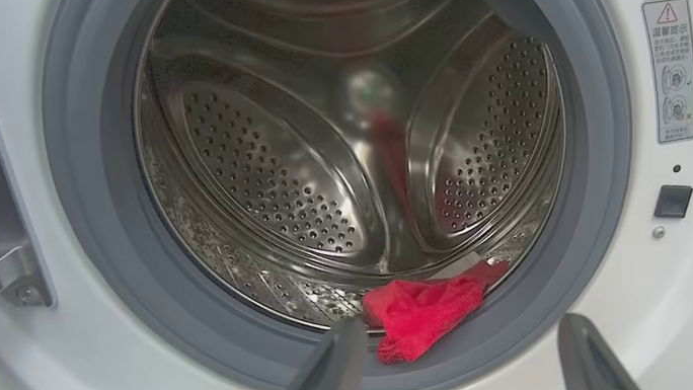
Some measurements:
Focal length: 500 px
In the actual world, the surface at (43, 216) is how far from the surface at (83, 149)? In cm, please. Answer in JSON.
Answer: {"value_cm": 4.9}
In the actual world, the surface at (519, 358) is how far from the surface at (409, 385)? In cm, please. Answer in JSON.
Answer: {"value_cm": 8.3}
In the actual world, the surface at (433, 344) is how far from the surface at (678, 259)? In cm, please. Answer in JSON.
Answer: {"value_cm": 18.4}
Where along the depth axis is the surface at (43, 216), counting from the camera? In cm, please. Answer in JSON.
Answer: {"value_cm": 31.3}
Has the surface at (519, 358) got more than 70cm of space between it and the camera? Answer in JSON.
Answer: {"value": false}
What distance separates the surface at (83, 149) from the camera? In cm, please. Answer in JSON.
Answer: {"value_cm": 29.7}
Is the surface at (409, 385) out past 61cm from the camera? Answer in JSON.
Answer: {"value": false}
Quick sanity check: the surface at (678, 259) more than 10cm out from the camera? Answer in JSON.
Answer: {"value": true}
